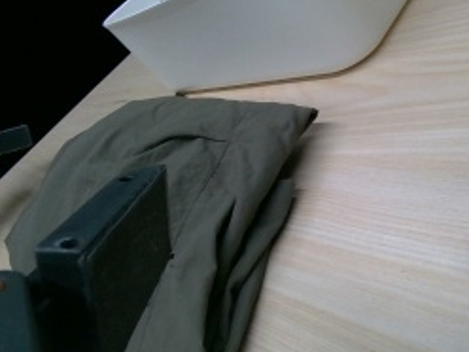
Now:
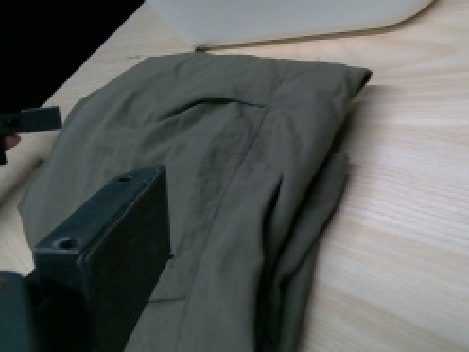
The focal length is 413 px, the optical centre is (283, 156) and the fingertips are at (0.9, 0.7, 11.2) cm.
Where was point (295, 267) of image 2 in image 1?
[246, 276]
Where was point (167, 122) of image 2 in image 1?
[142, 156]
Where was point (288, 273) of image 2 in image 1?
[239, 281]
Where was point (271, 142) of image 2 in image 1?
[229, 171]
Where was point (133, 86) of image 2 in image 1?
[115, 126]
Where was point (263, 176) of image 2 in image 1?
[220, 200]
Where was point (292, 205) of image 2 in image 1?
[243, 223]
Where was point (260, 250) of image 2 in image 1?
[213, 261]
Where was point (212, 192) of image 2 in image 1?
[177, 214]
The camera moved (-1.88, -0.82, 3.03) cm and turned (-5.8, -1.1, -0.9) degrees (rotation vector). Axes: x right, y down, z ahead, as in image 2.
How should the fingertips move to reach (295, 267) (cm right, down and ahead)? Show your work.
Same point in image 1: (246, 276)
Lens distortion: small
With the camera's turn undone = (246, 276) rotated by (5.8, 1.1, 0.9) degrees = (253, 231)
Shift in x = 253 - 295 = -42 px
Pixels from centre = 253 - 283 = -30 px
Depth = (focal length * move right - pixels from centre * move ahead) / shift = (413 * (-1.88) - (-30) * 3.03) / (-42) = (-776.44 - (-90.9)) / (-42) = -685.54 / (-42) = 16.3 cm
Right of the camera = (x - centre x) * depth / focal length = (295 - 283) * 16.3 / 413 = 0.5 cm
Down from the camera = (y - centre y) * depth / focal length = (267 - 156) * 16.3 / 413 = 4.4 cm
Offset = (right, down, depth) - fingertips = (0.5, 4.4, 16.3) - (0.9, 0.7, 11.2) = (-0.4, 3.7, 5.1) cm
Between the fingers? no
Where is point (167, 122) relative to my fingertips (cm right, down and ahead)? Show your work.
Same point in image 1: (142, 156)
Lens distortion: small
With the camera's turn undone = (142, 156) rotated by (5.8, 1.1, 0.9) degrees = (150, 112)
Shift in x = 150 - 167 = -17 px
Pixels from centre = 150 - 283 = -133 px
Depth = (focal length * move right - pixels from centre * move ahead) / shift = (413 * (-1.88) - (-133) * 3.03) / (-17) = (-776.44 - (-402.99)) / (-17) = -373.45 / (-17) = 22.0 cm
Right of the camera = (x - centre x) * depth / focal length = (167 - 283) * 22.0 / 413 = -6.2 cm
Down from the camera = (y - centre y) * depth / focal length = (122 - 156) * 22.0 / 413 = -1.8 cm
Offset = (right, down, depth) - fingertips = (-6.2, -1.8, 22.0) - (0.9, 0.7, 11.2) = (-7.1, -2.5, 10.8) cm
Between the fingers? no
